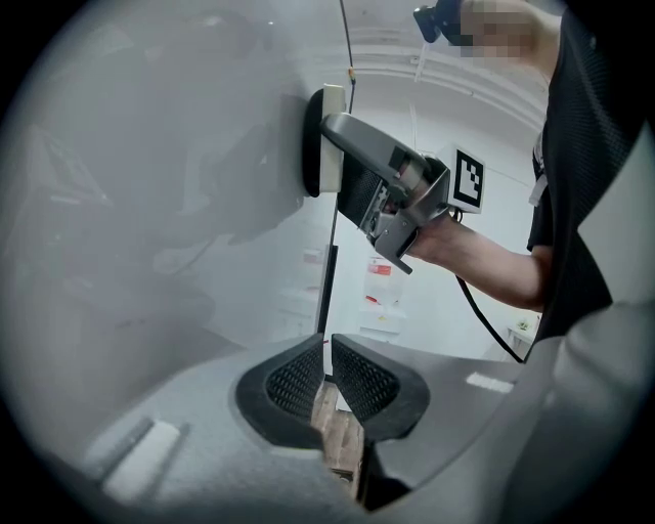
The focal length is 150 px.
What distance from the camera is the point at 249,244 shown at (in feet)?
0.327

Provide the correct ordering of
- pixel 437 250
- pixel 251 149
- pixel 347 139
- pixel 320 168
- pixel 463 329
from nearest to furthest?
pixel 251 149, pixel 347 139, pixel 320 168, pixel 437 250, pixel 463 329

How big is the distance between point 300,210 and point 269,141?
0.282 ft

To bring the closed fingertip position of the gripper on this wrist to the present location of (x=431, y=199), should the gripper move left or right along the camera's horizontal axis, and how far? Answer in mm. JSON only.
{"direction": "right", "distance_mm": 97}

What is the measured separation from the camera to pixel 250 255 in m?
0.103

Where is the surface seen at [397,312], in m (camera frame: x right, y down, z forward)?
(0.448, 0.338, 0.916)

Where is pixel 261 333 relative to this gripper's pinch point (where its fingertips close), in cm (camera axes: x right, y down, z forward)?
(-7.0, 1.5, 1.9)

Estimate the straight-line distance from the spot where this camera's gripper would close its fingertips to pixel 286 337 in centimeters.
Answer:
11.1

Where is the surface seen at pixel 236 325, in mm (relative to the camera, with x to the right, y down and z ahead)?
(-65, 47, 96)

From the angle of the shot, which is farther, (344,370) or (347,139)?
(347,139)

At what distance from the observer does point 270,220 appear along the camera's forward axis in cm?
12.1

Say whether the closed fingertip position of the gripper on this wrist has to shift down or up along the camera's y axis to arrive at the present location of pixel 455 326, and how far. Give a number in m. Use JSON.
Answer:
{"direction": "down", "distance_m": 0.452}

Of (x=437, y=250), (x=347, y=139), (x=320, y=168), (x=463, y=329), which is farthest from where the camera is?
(x=463, y=329)

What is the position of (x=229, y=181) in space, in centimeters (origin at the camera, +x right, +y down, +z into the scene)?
(-5.4, -4.4, 7.2)

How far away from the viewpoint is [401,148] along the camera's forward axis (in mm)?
110

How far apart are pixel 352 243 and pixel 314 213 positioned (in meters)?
0.932

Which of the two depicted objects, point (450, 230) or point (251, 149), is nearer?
point (251, 149)

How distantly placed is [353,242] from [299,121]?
1031mm

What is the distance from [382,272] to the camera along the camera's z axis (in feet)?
3.172

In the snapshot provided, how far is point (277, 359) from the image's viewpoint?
68mm

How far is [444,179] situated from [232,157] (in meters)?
0.182

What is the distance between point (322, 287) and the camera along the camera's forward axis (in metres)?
0.363

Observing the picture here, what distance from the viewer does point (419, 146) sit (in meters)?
1.045

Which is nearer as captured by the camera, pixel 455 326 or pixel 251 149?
pixel 251 149

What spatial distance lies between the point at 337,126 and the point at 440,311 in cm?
125.8

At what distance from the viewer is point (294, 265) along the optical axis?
0.183 metres

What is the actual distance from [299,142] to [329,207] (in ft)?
0.547
